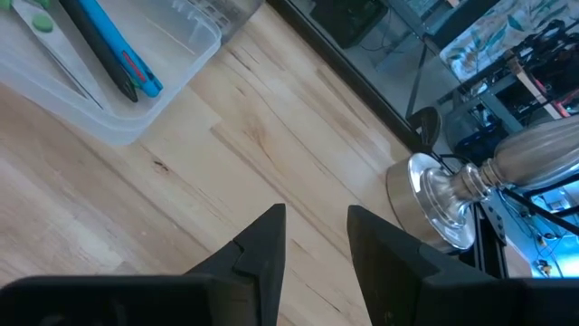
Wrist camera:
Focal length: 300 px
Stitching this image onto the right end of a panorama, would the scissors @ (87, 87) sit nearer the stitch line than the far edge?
yes
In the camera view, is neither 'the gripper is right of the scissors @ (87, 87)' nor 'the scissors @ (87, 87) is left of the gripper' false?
yes
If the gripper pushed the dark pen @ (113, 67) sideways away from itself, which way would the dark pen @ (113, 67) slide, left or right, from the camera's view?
left
